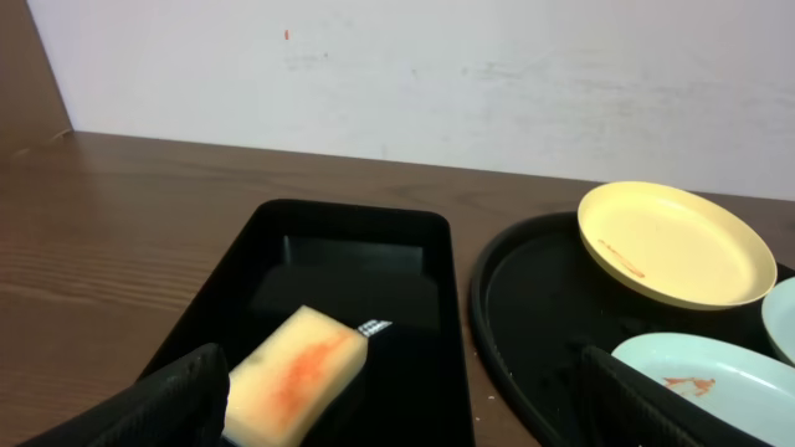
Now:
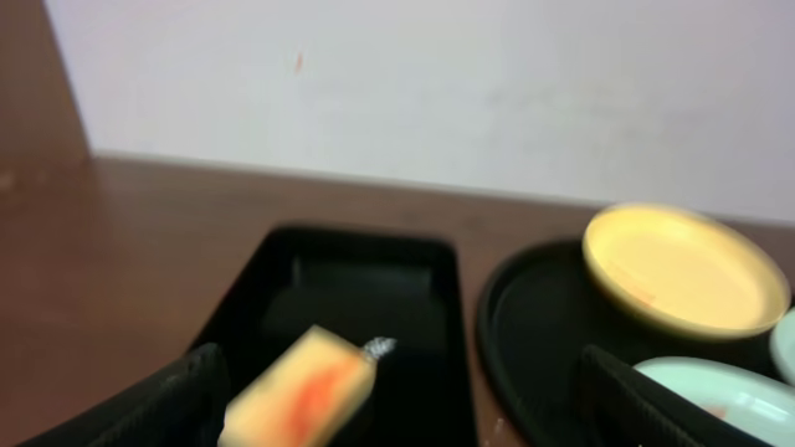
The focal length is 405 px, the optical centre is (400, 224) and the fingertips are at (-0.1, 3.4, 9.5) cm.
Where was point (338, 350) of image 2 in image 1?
[329, 327]
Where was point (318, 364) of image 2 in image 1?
[310, 340]
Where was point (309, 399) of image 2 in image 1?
[301, 374]
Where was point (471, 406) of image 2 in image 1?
[465, 381]
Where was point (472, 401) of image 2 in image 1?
[465, 375]
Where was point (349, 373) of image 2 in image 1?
[341, 347]
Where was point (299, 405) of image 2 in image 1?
[291, 381]
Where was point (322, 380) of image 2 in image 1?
[314, 355]
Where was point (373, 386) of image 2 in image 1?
[365, 359]
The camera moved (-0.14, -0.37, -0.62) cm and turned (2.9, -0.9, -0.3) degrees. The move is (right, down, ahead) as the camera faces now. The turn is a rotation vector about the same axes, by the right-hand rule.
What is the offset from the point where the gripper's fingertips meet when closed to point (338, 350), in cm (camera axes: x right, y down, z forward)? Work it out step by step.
Same point in image 1: (329, 327)
Lens distortion: small
With the camera's turn undone = (329, 327) rotated by (-2.9, 0.9, 0.3) degrees = (334, 348)
Disparity in x = 334 - 338 = -4 px, too small to triangulate
Depth ≈ 28.2 cm
Right of the camera ≈ -4.4 cm
Down from the camera ≈ 8.9 cm
From the fingertips = (right, down, depth) - fingertips = (-4.4, 8.9, 28.2) - (-0.1, 3.4, 9.5) = (-4.3, 5.5, 18.7) cm
Between the fingers? no
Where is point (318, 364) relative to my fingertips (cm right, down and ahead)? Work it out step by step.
Same point in image 1: (310, 340)
Lens distortion: small
With the camera's turn undone = (310, 340) rotated by (-2.9, 0.9, 0.3) degrees = (315, 362)
Disparity in x = 315 - 318 = -3 px, too small to triangulate
Depth ≈ 27.1 cm
Right of the camera = (x - centre x) · depth / focal length = (318 - 400) · 27.1 / 405 = -5.5 cm
Down from the camera = (y - centre y) · depth / focal length = (364 - 224) · 27.1 / 405 = 9.4 cm
From the fingertips = (right, down, depth) - fingertips = (-5.5, 9.4, 27.1) - (-0.1, 3.4, 9.5) = (-5.4, 6.0, 17.6) cm
Between the fingers? no
